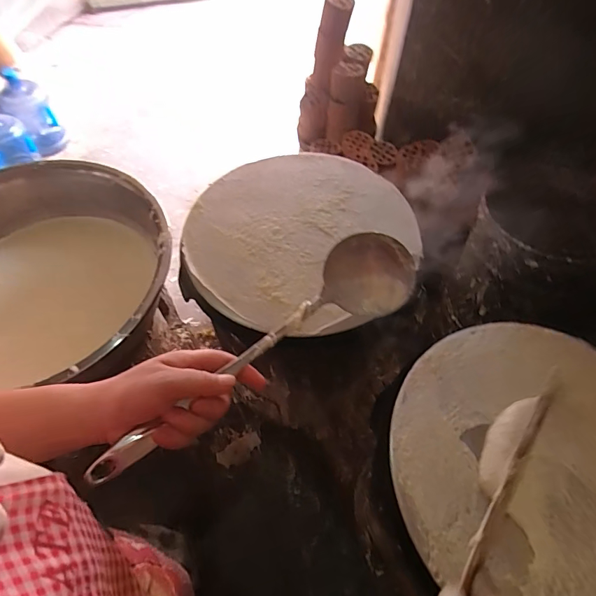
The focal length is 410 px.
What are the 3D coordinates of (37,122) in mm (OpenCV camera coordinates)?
(-1346, -905, 2115)

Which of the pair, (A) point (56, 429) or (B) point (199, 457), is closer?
(A) point (56, 429)

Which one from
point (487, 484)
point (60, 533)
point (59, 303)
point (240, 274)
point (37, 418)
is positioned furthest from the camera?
point (59, 303)

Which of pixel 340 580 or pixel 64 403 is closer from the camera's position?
pixel 64 403

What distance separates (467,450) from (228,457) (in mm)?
1006

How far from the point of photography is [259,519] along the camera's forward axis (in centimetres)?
126.9

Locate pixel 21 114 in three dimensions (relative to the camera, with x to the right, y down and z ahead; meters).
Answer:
(-1.397, -0.927, 2.068)

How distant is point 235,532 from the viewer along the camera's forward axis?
4.088ft

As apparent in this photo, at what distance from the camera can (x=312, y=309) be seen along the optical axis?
43.0 cm

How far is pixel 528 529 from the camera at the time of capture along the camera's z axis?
0.45 metres

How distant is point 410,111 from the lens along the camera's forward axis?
147.3 centimetres

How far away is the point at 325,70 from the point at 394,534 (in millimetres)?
1383

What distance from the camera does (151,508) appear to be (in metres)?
1.24

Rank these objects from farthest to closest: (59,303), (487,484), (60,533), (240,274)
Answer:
(59,303), (240,274), (487,484), (60,533)

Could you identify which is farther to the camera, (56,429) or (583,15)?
(583,15)

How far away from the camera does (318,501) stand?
1291mm

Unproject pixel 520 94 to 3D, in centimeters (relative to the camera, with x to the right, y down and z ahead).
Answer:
(74.0, -67.5, 136.0)

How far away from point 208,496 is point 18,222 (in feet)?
3.08

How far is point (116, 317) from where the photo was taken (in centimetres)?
92.3

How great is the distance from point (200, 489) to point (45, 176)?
985mm

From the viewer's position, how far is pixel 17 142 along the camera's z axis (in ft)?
6.10

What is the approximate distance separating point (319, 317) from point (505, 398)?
26.2cm

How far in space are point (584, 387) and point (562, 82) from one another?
1.20 meters
